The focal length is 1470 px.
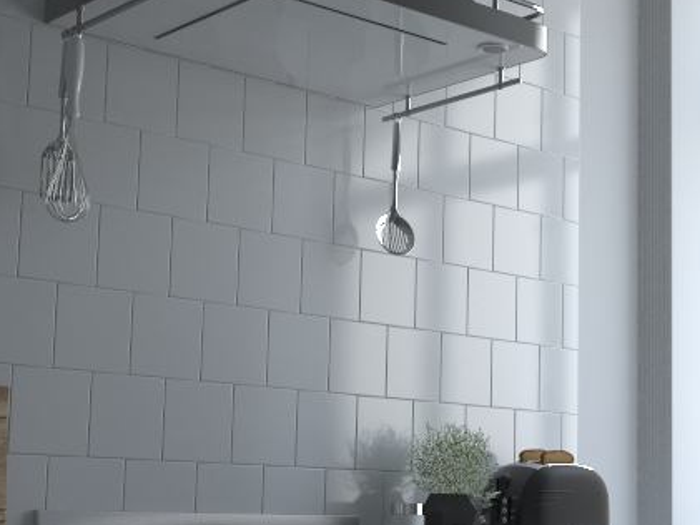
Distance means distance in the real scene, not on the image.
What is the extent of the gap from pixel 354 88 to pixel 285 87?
6.1 inches

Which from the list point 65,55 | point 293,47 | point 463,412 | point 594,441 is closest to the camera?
point 65,55

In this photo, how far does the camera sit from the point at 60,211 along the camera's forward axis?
2.90 meters

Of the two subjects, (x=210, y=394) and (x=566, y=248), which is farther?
(x=566, y=248)

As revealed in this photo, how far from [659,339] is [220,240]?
1.37 metres

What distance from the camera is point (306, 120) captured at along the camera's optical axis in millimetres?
3306

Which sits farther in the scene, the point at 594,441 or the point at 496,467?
the point at 594,441

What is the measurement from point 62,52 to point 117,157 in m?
0.25

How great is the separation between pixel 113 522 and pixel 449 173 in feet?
4.01

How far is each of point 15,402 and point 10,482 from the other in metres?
0.15

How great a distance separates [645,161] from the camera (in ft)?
13.2

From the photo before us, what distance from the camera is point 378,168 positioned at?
342cm

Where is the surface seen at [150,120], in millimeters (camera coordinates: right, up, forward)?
(-407, 290, 3049)

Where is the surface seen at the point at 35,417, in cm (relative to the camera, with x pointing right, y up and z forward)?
(-59, -30, 281)

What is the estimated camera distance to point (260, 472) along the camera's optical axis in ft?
10.2

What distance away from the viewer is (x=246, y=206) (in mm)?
3176

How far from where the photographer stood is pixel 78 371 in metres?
2.88

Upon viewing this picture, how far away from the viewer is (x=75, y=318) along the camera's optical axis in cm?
289

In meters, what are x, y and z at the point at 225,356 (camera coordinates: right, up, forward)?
(-0.26, -0.20, 3.10)

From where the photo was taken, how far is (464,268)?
11.7 ft

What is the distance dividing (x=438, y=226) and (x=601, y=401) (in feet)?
2.29

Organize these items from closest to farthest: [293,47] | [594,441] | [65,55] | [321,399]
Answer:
[65,55] → [293,47] → [321,399] → [594,441]
